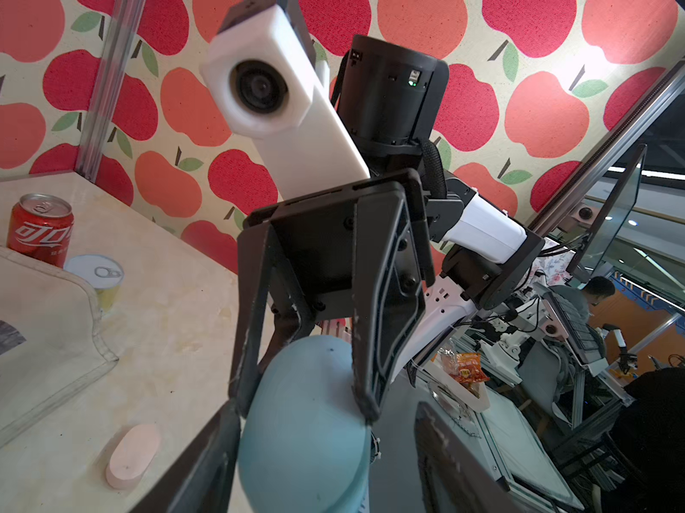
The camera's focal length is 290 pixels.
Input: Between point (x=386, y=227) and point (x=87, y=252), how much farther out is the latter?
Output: 395 mm
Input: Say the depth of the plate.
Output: no plate in this image
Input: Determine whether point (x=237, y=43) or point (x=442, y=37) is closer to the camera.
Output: point (x=237, y=43)
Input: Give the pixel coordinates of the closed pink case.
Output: (x=133, y=455)
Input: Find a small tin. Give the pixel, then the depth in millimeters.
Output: (x=98, y=277), 415 mm
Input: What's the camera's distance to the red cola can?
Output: 373 mm
